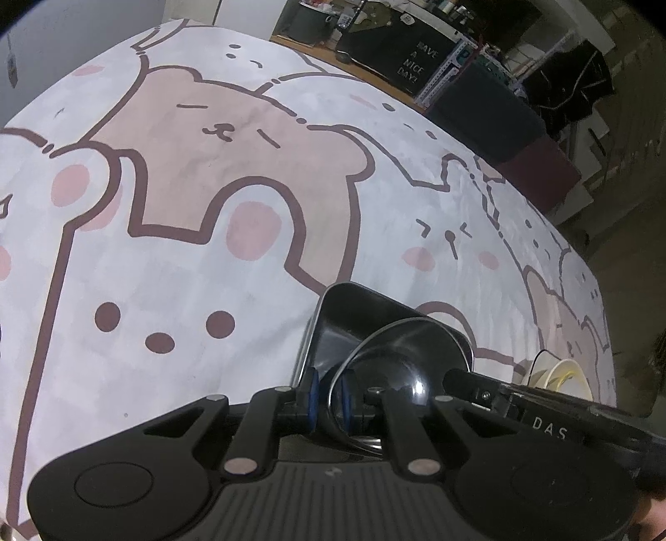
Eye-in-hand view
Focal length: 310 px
- nearer of the point at [209, 242] and the point at [89, 402]: the point at [89, 402]
- range offset the point at [477, 189] behind the point at [347, 214]: 15.8cm
- the point at [477, 189] distance from the point at [167, 186]: 46.3cm
- depth of the point at [167, 186]: 23.0cm
